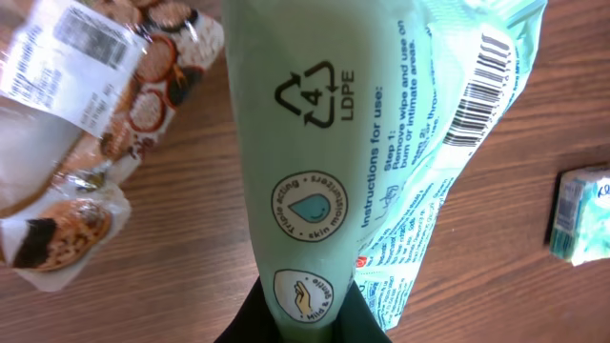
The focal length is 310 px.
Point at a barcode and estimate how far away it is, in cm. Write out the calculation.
Position in the image: (88, 36)
Opposite edges: (83, 53), (99, 22)
Apparent size = √((99 − 83)² + (53 − 22)²) = 35 px
Real size ≈ 1.4 cm
Depth = focal length × real size ÷ apparent size = 310 × 1.4 ÷ 35 = 12.4 cm
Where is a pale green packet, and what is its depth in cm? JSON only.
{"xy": [377, 82], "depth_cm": 5.1}
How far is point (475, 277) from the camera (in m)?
0.269
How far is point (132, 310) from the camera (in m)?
0.214
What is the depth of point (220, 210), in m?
0.201
